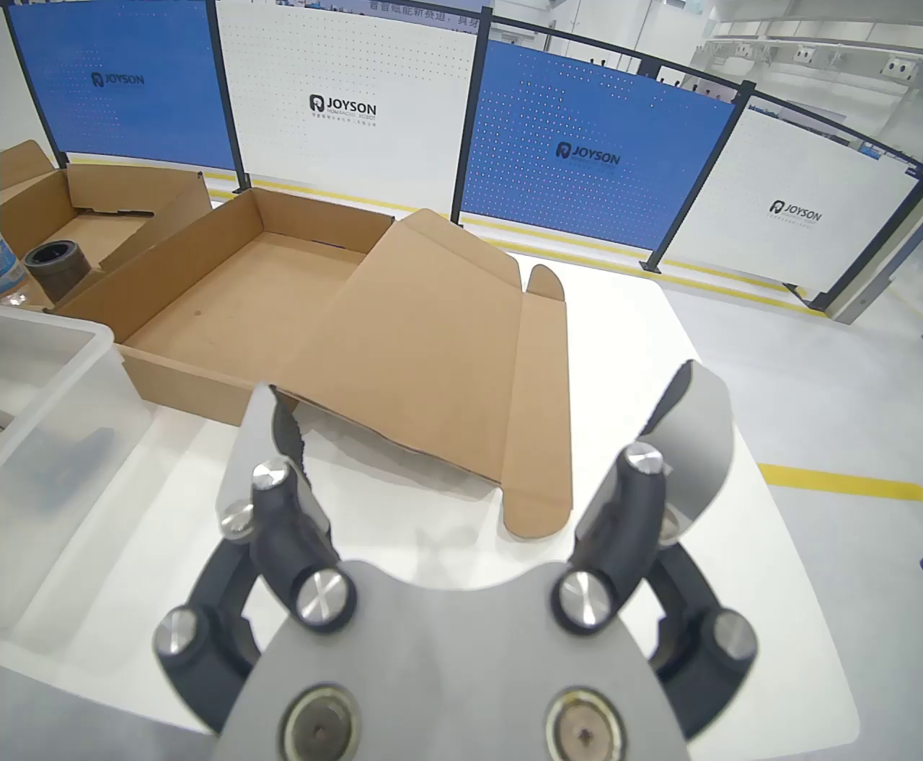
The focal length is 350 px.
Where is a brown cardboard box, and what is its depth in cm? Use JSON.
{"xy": [408, 328], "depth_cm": 34.8}
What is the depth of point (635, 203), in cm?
223.0
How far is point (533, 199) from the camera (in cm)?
228.1
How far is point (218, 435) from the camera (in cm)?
29.1
